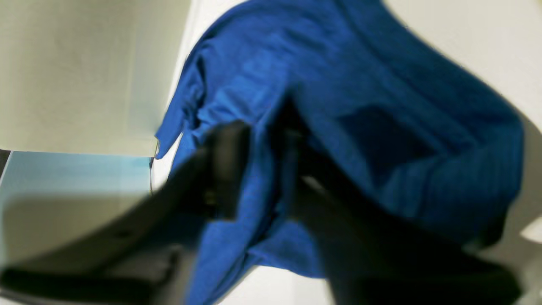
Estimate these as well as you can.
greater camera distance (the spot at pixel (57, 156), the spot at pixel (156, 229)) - the spot at pixel (57, 156)
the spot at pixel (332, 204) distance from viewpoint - 7 cm
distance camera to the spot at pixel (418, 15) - 10 cm
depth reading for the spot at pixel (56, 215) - 73 cm
